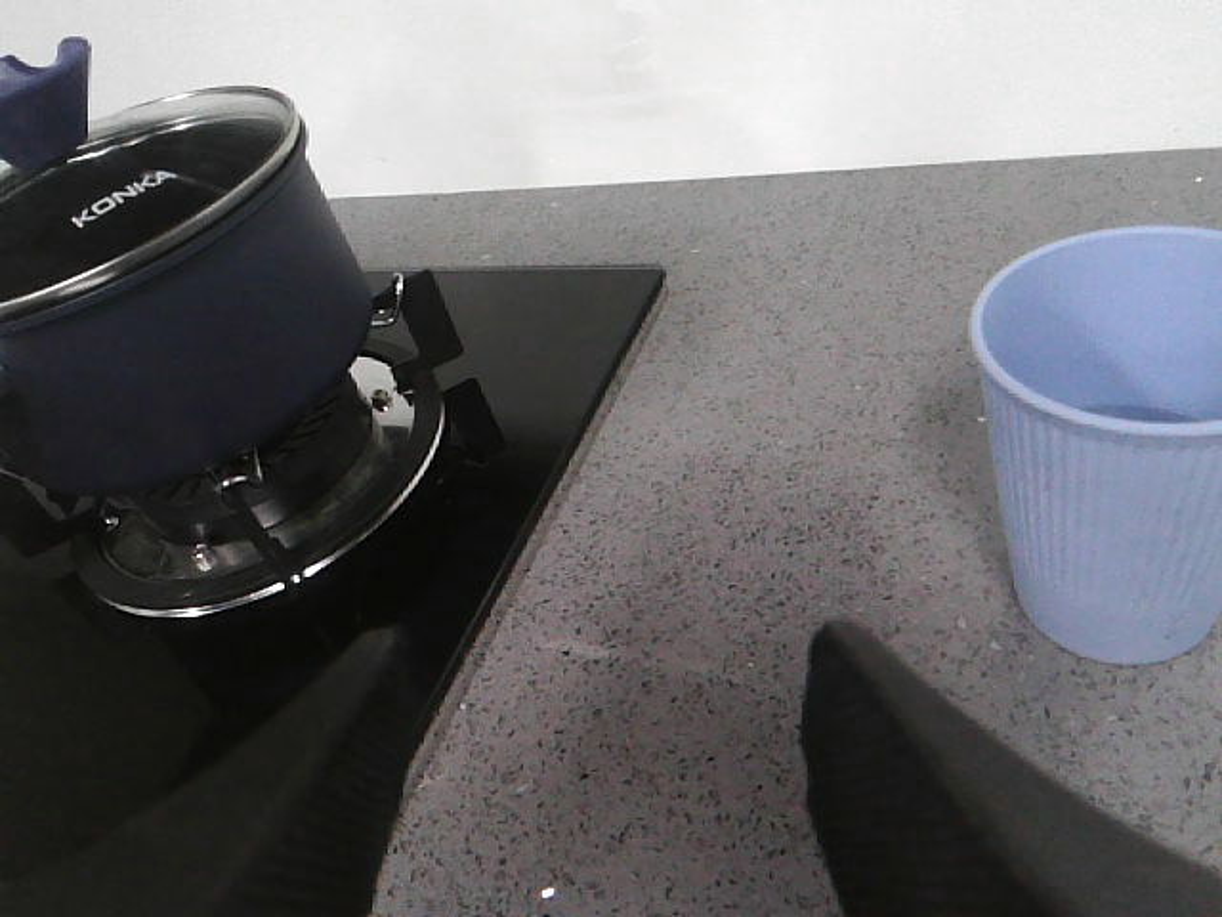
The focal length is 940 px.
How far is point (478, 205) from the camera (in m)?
0.607
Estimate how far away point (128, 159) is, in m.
0.350
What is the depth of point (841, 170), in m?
0.532
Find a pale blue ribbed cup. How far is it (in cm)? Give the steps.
Position in the image: (1096, 333)
Opposite edges: (1096, 232), (1096, 658)
Size in pixels = 658 - 232 = 426 px
True size ≈ 12.2 cm
Distance from the camera = focal length × true size / size in pixels = 940 × 12.2 / 426 = 26.9 cm
